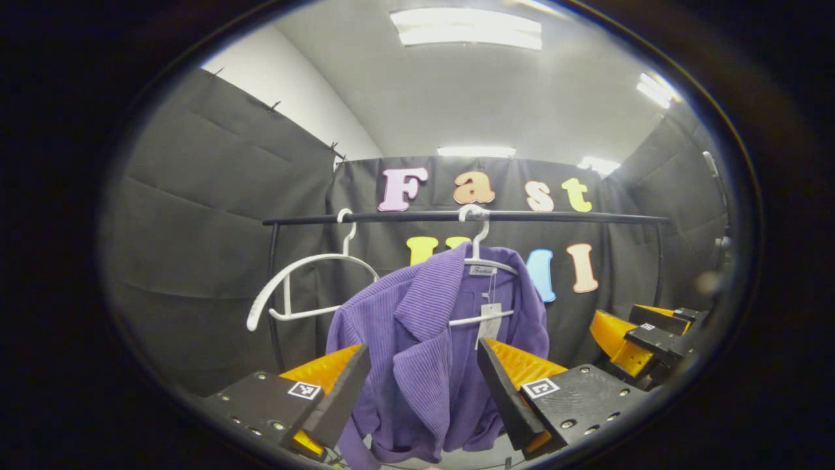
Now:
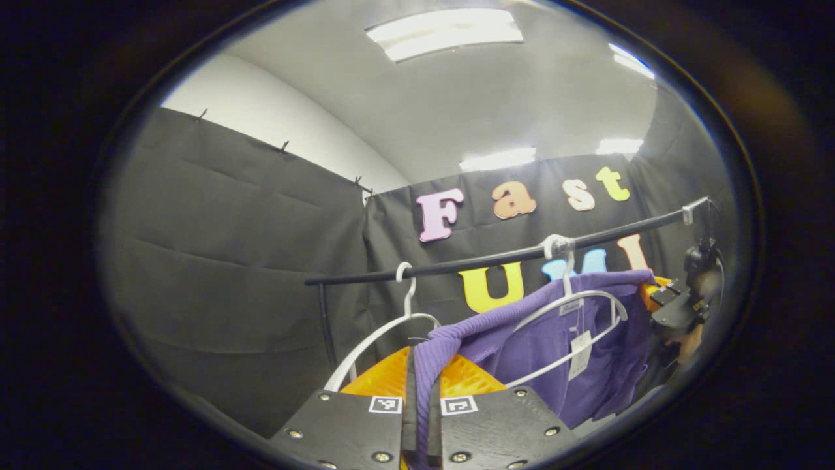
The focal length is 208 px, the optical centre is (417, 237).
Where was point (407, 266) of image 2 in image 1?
[348, 212]
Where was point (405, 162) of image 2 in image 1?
[385, 138]
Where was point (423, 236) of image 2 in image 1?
[381, 206]
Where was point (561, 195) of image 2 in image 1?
[522, 193]
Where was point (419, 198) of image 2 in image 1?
[386, 171]
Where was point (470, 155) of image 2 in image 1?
[449, 143]
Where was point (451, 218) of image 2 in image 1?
[411, 194]
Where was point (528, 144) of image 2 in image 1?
[509, 144]
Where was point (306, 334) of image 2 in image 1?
[255, 283]
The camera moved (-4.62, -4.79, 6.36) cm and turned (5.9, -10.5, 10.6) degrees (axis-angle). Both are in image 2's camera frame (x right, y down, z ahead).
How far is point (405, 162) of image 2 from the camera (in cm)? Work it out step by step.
In image 1: (385, 138)
Lens distortion: too large to triangulate
Estimated depth ≈ 265.0 cm
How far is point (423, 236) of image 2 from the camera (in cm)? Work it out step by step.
In image 1: (381, 206)
Lens distortion: small
With the camera's turn undone = (381, 206) rotated by (-5.9, 10.5, -10.6) degrees = (416, 231)
Disparity in x = 416 - 423 = -7 px, too small to triangulate
Estimated depth ≈ 114.5 cm
